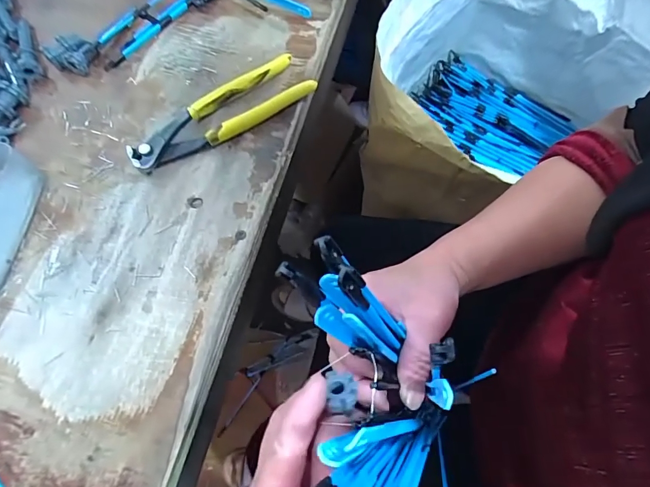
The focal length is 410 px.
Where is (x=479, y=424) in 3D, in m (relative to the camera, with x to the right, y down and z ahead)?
(0.130, 0.152, 0.336)

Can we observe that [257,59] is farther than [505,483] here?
Yes

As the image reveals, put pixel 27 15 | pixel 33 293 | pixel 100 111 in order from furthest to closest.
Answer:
1. pixel 27 15
2. pixel 100 111
3. pixel 33 293

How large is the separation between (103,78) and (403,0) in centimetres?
34.2

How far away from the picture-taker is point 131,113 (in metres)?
0.389

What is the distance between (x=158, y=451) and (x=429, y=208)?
45.5 cm

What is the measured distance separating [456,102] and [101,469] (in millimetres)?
683

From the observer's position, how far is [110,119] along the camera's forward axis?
0.391 metres

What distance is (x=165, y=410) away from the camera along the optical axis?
0.889ft

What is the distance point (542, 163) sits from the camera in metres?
0.317

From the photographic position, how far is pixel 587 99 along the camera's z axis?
66.2cm

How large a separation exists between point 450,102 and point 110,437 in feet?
2.182

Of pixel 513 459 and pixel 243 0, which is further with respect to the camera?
pixel 243 0

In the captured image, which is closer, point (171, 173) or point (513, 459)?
point (513, 459)

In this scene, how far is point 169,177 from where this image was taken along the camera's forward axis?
1.162 feet

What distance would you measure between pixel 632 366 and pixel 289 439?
0.533ft

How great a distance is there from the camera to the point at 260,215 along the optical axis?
0.328 m

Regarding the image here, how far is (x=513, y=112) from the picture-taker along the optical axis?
0.698m

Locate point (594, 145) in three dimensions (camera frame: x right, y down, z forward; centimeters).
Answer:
(19.8, -7.2, 28.9)

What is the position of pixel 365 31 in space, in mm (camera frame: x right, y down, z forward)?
(88, -450, 865)

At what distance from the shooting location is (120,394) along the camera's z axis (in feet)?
0.920

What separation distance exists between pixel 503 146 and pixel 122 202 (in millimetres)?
576

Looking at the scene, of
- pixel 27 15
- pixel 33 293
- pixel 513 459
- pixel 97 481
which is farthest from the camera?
pixel 27 15
